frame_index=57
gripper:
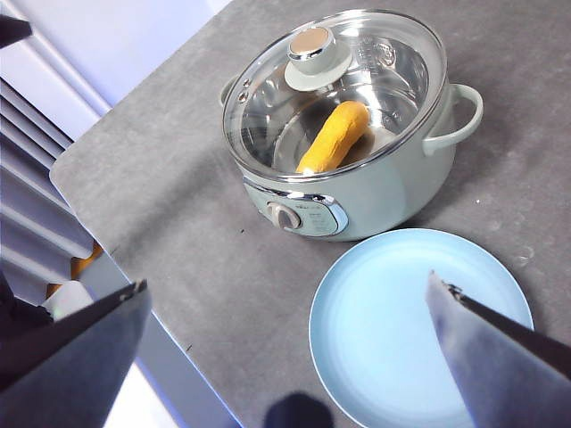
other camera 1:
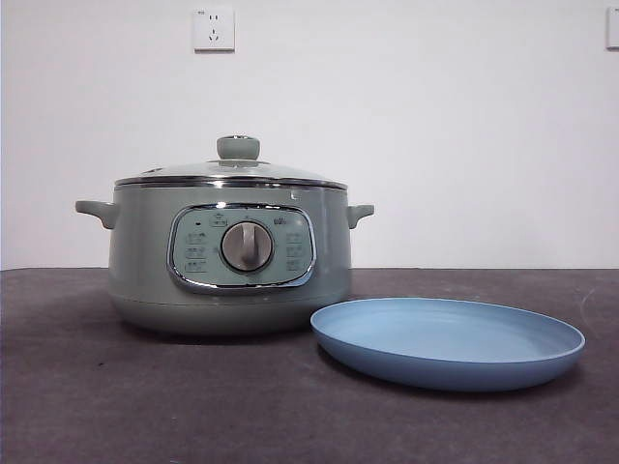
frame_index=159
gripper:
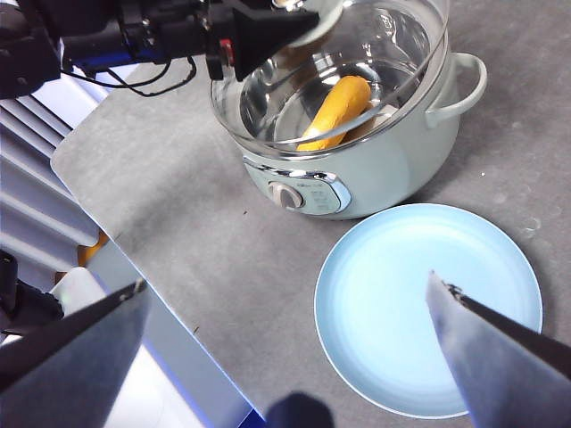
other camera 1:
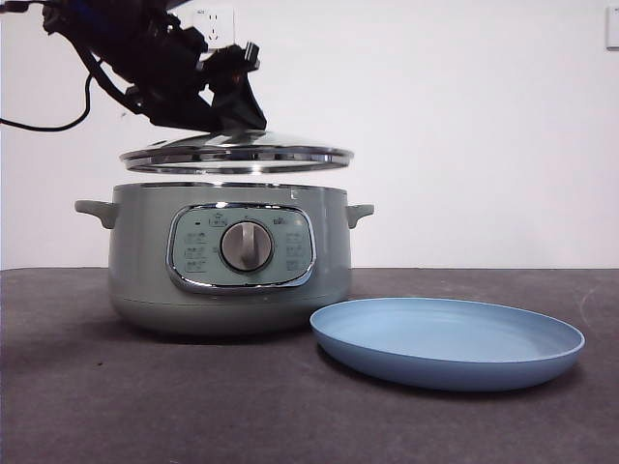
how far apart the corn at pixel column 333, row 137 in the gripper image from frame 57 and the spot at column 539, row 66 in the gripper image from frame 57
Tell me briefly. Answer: Around 0.286 m.
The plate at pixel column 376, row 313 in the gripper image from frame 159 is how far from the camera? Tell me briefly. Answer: About 0.396 m from the camera.
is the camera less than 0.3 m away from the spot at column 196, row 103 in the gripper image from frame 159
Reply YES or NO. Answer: NO
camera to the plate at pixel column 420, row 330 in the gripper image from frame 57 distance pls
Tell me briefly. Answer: That's 0.383 m.
